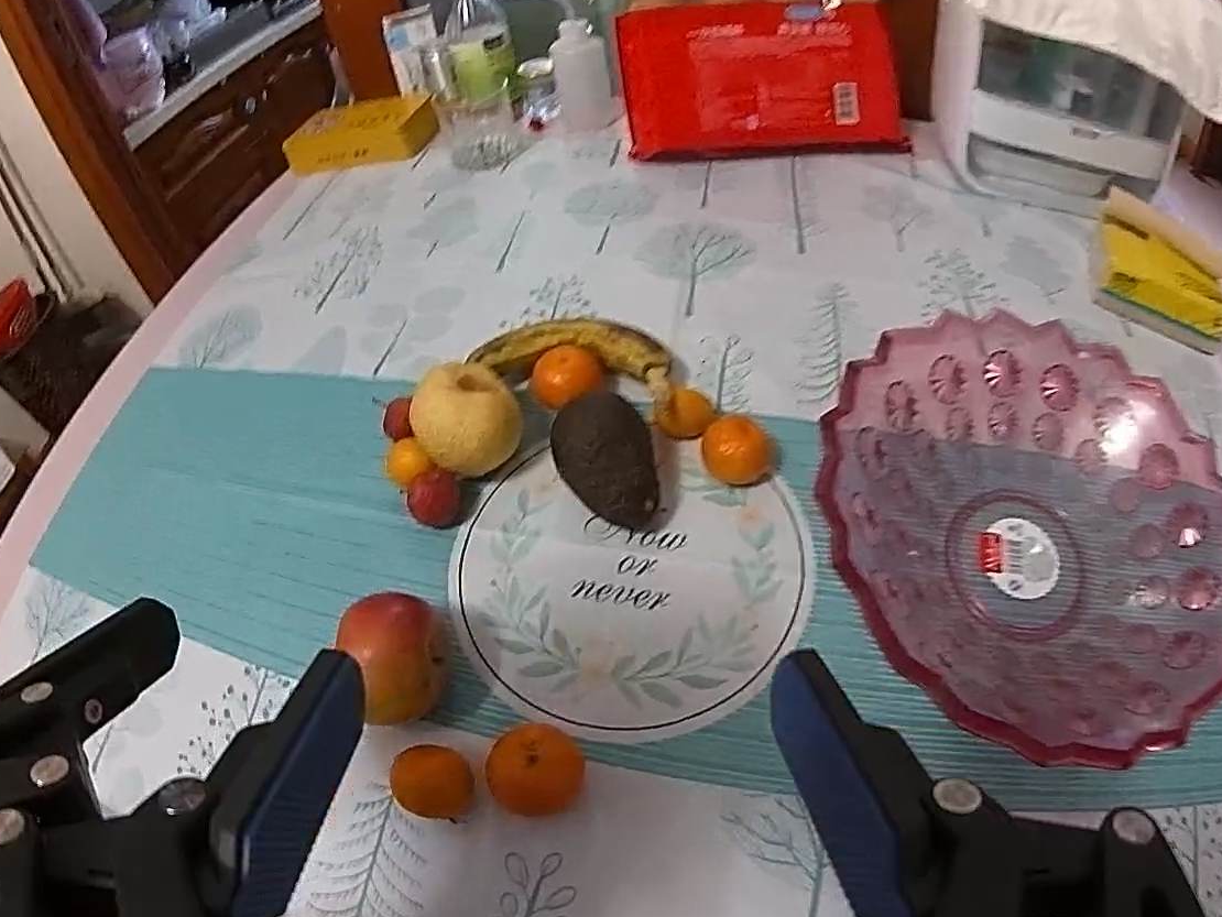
Depth-wise, of the red apple @ (395, 655) and the yellow pear @ (464, 418), the nearer is the red apple.
The direct distance between the banana @ (622, 348) and the dark avocado @ (604, 457) works out to 10.3 cm.
The yellow pear @ (464, 418) is roughly 6.3 cm across.
The estimated width of the dark avocado @ (604, 457) is 5.4 cm.
Of the two, the banana @ (622, 348) and the dark avocado @ (604, 457), the one nearest the camera is the dark avocado.
